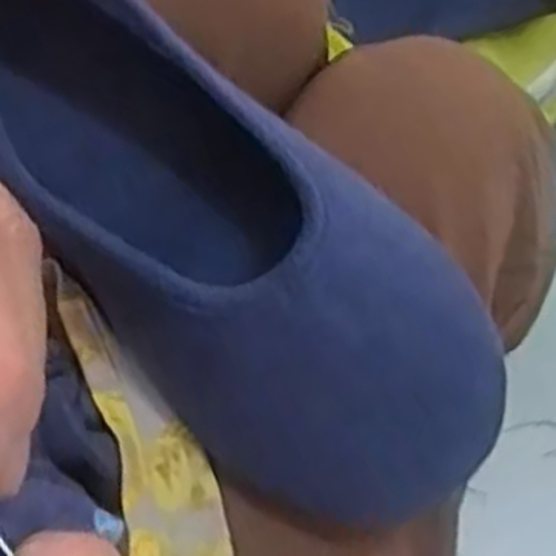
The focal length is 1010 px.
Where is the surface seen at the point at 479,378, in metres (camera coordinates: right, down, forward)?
(0.061, 0.030, 0.320)

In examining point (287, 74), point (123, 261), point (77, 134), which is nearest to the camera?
point (123, 261)

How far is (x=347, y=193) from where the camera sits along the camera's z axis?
325 mm

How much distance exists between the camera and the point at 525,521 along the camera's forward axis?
82.8 centimetres

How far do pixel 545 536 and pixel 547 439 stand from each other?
73 millimetres

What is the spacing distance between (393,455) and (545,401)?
0.555m

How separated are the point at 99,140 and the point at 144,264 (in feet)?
0.190

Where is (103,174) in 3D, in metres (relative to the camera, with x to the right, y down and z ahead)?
(-0.058, -0.034, 0.335)

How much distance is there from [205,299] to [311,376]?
0.040 m

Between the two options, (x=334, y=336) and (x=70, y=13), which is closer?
(x=334, y=336)

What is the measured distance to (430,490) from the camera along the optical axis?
0.319 metres

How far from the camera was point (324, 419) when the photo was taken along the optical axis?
1.041 feet

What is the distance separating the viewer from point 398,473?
0.318 metres

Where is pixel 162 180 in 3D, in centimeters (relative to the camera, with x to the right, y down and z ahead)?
(-3.9, -3.3, 34.1)

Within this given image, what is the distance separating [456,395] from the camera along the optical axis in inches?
12.50

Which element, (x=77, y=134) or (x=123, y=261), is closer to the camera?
(x=123, y=261)

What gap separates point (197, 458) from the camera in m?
0.339

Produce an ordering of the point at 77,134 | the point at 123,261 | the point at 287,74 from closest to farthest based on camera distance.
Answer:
1. the point at 123,261
2. the point at 77,134
3. the point at 287,74

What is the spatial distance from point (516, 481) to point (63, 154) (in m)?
0.596

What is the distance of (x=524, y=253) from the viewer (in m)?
0.427

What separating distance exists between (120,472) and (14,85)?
134mm

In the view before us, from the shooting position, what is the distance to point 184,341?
1.053 feet

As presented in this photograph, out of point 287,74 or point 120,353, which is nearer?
point 120,353
